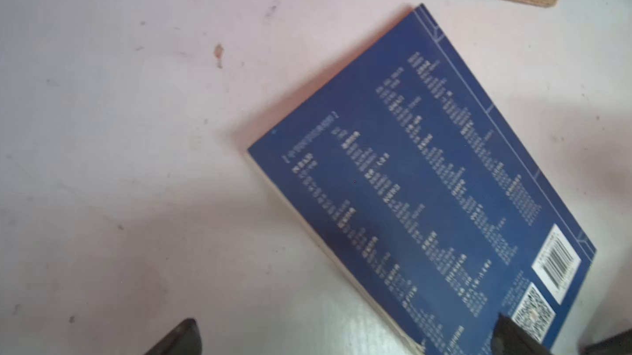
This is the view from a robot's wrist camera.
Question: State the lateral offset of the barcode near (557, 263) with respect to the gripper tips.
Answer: 5.2 inches to the right

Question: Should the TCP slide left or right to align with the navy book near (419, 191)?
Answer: Right

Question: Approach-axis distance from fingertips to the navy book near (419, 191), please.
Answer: About 2.8 inches

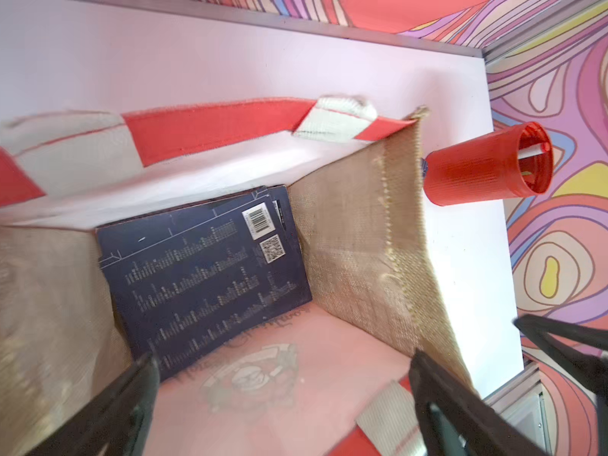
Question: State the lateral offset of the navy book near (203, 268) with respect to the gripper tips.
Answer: 3.5 inches to the left

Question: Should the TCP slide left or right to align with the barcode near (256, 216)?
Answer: Left

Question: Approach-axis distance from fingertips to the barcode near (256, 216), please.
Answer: About 8.4 inches

